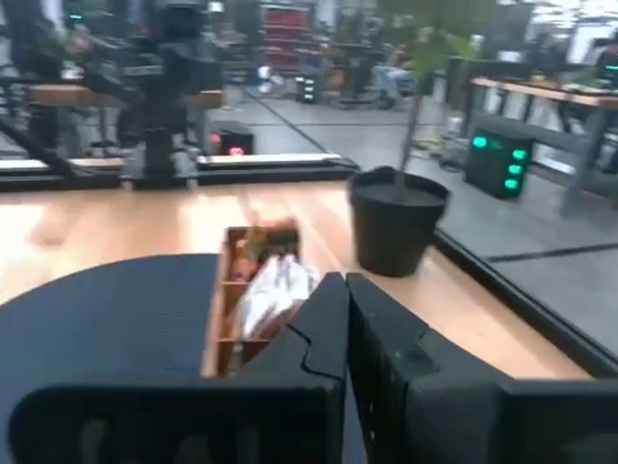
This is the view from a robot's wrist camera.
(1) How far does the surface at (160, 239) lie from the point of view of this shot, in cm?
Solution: about 54.3cm
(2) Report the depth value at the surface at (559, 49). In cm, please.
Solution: about 334.4cm
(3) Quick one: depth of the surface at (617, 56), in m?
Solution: about 3.091m
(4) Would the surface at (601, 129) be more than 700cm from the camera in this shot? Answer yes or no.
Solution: no
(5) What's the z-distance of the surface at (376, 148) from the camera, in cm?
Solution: about 372.9cm
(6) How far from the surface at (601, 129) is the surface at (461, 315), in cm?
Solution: about 315.6cm
